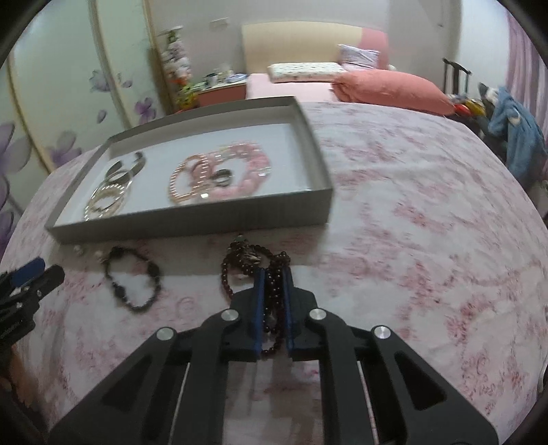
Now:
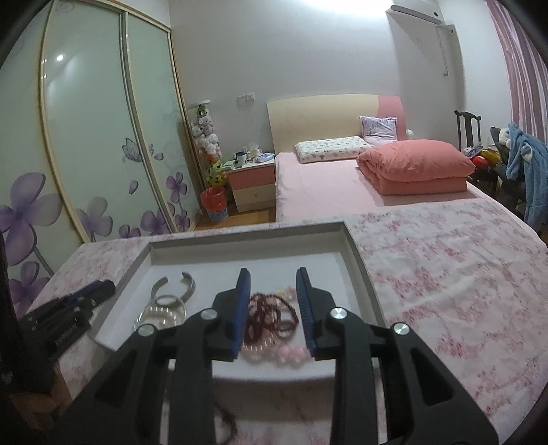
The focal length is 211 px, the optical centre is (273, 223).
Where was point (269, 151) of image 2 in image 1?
[241, 72]
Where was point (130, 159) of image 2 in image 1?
[97, 89]
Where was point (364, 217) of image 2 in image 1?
[320, 104]
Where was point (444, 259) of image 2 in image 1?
[402, 142]
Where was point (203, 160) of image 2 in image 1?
[172, 84]
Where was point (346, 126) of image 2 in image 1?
[324, 52]
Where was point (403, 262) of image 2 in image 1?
[356, 135]
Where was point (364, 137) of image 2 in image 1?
[341, 64]
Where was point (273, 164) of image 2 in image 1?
[244, 84]
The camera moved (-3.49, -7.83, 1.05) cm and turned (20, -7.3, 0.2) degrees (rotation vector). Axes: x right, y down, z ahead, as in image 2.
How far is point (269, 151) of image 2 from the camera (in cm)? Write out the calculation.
In image 1: (241, 72)
Lens distortion: too large to triangulate
Estimated depth ≈ 211.9 cm
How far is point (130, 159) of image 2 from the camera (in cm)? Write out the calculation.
In image 1: (97, 89)
Lens distortion: too large to triangulate
Estimated depth ≈ 115.9 cm
